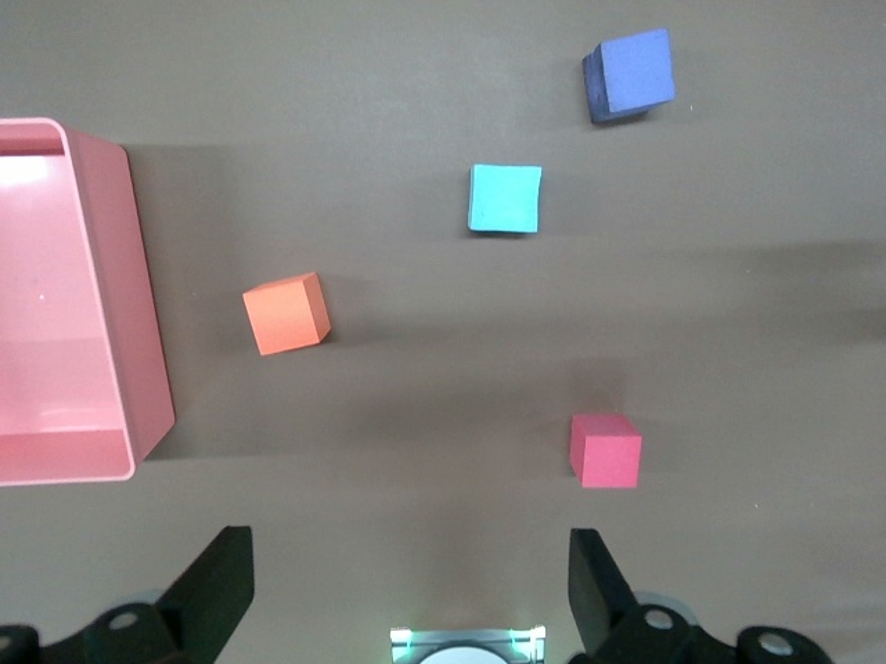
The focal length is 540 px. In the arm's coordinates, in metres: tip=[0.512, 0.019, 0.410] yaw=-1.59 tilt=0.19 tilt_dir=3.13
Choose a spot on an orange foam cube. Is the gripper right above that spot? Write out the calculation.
Orange foam cube: pixel (287, 307)
Where the gripper would land: (436, 289)
Gap right in the picture ≈ -0.142 m
Gap up in the picture ≈ -0.004 m
Picture right, in the arm's axes = (cos(yaw), sin(yaw)) = (cos(-1.59), sin(-1.59)) = (-0.019, -1.000)
Picture up, in the arm's axes = (-sin(yaw), cos(yaw)) = (1.000, -0.019)
Move = gap right × picture right + gap up × picture up = -0.142 × (-0.019, -1.000) + (-0.004) × (1.000, -0.019) = (-0.001, 0.142) m
New position = tip + move = (0.512, 0.019) + (-0.001, 0.142) = (0.511, 0.161) m
Length of the move = √((-0.001)² + 0.142²) = 0.142 m
Lined up (within 0.02 m)? 0.142 ≥ 0.02, so no
